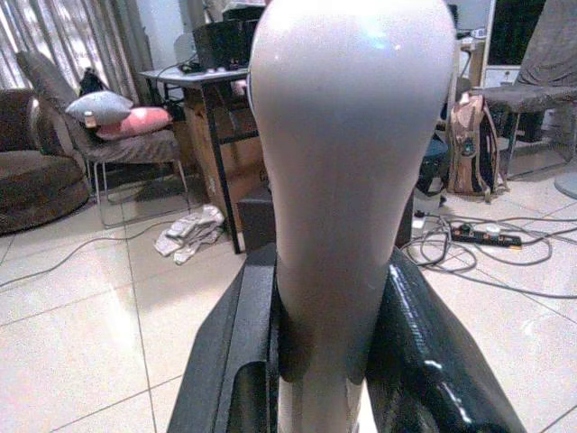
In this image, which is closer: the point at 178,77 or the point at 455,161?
The point at 178,77.
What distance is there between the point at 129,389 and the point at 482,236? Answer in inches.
46.5 inches.
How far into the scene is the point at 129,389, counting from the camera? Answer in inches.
35.4 inches.
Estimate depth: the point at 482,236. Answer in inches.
49.8 inches.
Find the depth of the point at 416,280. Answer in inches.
2.8 inches.
